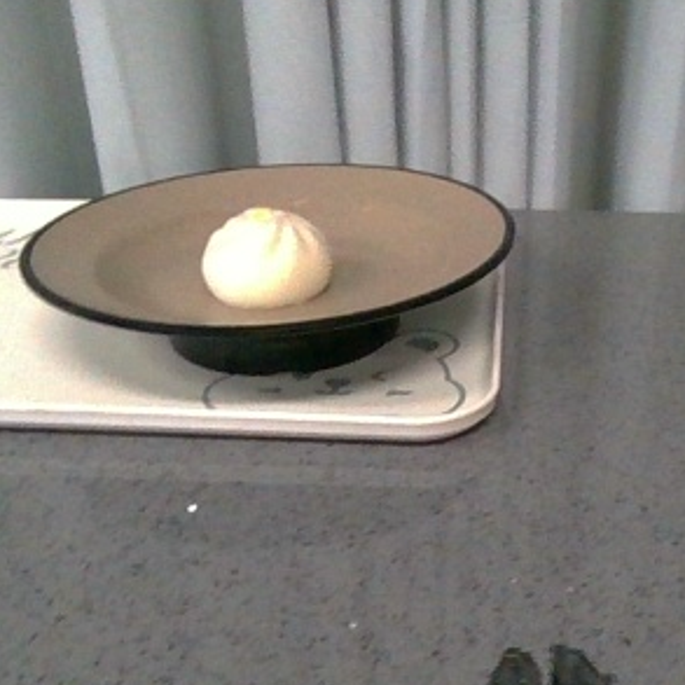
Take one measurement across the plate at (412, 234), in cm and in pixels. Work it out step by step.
Actual size ≈ 20.4 cm
Edges: (27, 281), (503, 257)
Size in the image = sqrt((503 - 27)^2 + (281 - 257)^2) = 477 px
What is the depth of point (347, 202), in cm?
51.8
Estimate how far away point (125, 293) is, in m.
0.418
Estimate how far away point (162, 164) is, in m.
0.635
